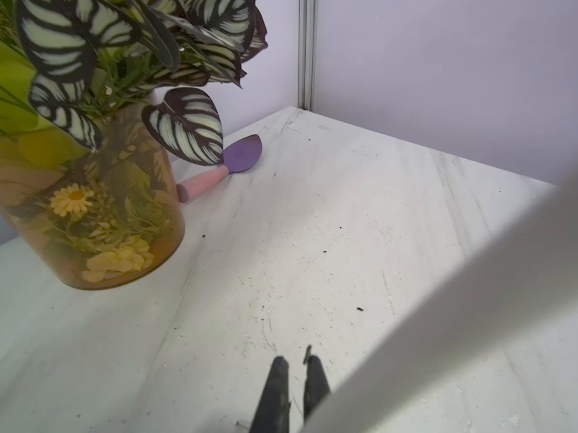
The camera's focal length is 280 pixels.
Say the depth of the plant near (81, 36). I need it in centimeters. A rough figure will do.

14cm

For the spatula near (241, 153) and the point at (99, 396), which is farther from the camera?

the spatula near (241, 153)

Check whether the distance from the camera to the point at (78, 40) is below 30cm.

yes

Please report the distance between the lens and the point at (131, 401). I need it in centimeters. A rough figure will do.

22cm

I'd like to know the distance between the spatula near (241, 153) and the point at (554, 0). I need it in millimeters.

519mm

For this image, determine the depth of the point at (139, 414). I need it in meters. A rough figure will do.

0.22m

